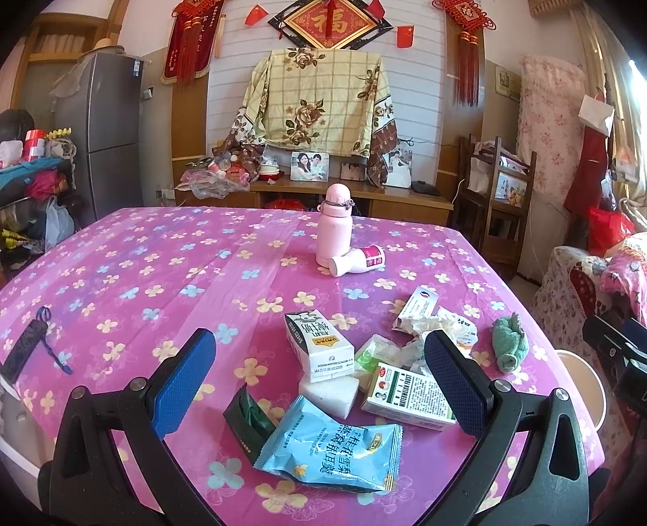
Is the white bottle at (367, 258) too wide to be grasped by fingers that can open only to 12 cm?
No.
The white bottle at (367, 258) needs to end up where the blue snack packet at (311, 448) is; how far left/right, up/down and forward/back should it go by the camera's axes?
10.0 cm to the left, 16.6 cm down and 31.6 cm back.
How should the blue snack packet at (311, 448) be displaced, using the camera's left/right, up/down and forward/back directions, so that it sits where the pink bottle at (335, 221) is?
3.7 cm to the right, 23.4 cm up and 30.3 cm forward.
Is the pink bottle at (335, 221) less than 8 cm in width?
Yes.
